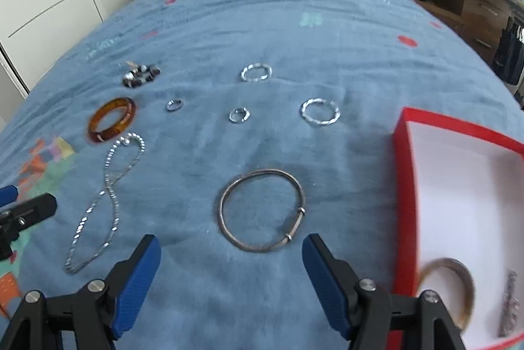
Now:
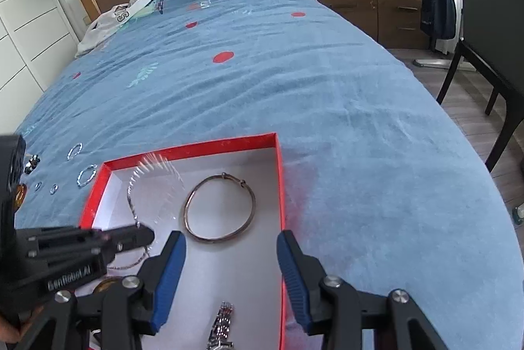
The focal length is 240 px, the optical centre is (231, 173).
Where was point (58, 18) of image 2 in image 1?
out of view
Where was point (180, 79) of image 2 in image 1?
[380, 44]
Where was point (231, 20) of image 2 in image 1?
[377, 4]
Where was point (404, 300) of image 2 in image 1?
on the gripper
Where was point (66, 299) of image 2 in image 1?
on the gripper
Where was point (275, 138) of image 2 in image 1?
out of view
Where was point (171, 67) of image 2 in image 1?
[351, 26]
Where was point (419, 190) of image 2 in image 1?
out of view
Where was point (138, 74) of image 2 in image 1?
[302, 16]
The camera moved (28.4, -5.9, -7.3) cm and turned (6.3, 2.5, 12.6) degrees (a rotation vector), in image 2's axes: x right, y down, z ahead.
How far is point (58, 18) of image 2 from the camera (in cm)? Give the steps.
In image 1: out of view, so can't triangulate
Estimated depth: about 129.3 cm
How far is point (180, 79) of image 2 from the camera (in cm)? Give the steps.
In image 1: (380, 44)
Lens distortion: too large to triangulate
Estimated depth: about 41.6 cm
